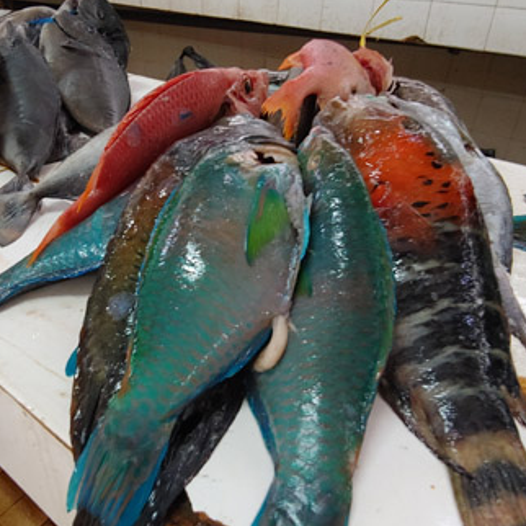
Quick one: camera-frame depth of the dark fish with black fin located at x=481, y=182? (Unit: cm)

~52.4 cm

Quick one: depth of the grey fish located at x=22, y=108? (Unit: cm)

~74.9 cm

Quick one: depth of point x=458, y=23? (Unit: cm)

~108.2 cm

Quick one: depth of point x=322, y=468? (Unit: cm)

~31.6 cm

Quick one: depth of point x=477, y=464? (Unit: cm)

~32.5 cm

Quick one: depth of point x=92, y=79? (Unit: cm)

~84.3 cm

